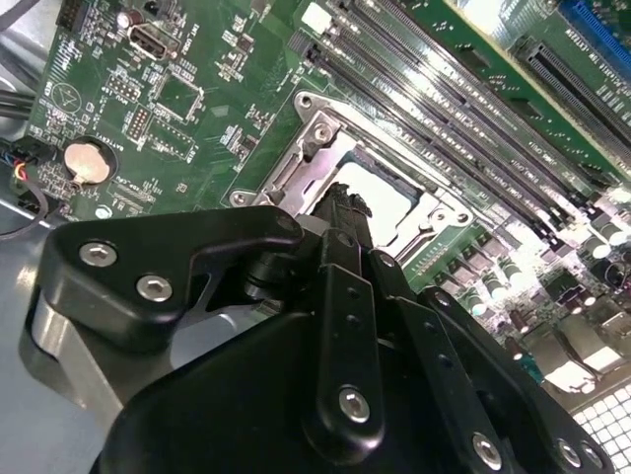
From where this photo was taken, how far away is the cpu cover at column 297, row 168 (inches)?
Roughly 7 in.
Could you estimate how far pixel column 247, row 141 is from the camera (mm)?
174 mm.
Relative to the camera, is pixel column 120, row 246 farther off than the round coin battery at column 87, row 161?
No.
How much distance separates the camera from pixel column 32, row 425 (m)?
It's roughly 0.26 m from the lens.
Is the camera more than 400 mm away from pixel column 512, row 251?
No.
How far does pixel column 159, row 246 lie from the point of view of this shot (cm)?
The camera is 8 cm from pixel column 159, row 246.
